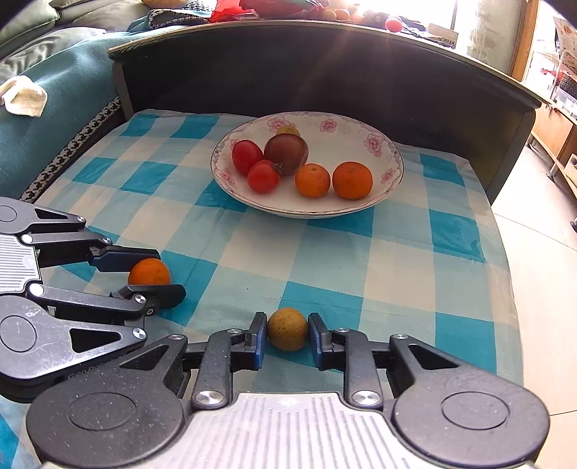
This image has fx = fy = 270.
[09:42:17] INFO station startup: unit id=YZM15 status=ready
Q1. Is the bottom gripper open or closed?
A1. Closed on a fruit

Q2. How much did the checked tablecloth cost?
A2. I can't tell its price from the photo.

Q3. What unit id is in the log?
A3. YZM15

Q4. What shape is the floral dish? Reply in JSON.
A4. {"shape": "round"}

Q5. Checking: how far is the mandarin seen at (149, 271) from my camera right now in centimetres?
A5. 16.0

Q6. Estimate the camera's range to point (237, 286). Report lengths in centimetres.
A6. 18.7

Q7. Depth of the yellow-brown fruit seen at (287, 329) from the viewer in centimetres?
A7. 12.7

